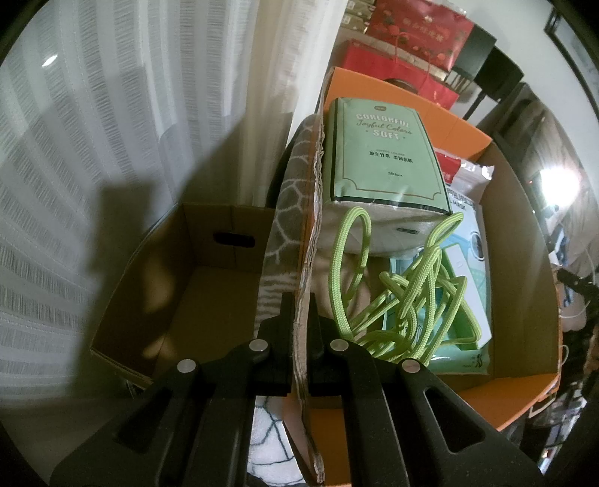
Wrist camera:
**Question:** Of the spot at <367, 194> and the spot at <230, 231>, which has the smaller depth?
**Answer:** The spot at <367, 194>

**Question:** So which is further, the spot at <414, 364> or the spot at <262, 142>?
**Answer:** The spot at <262, 142>

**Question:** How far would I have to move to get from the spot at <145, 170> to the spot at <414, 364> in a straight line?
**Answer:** 0.330 m

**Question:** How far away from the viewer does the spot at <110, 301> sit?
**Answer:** 0.206 m

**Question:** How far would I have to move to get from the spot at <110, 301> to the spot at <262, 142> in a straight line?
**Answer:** 0.313 m

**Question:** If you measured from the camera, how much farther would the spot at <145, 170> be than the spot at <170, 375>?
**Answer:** 0.183 m

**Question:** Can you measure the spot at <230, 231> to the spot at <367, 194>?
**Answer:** 0.300 m

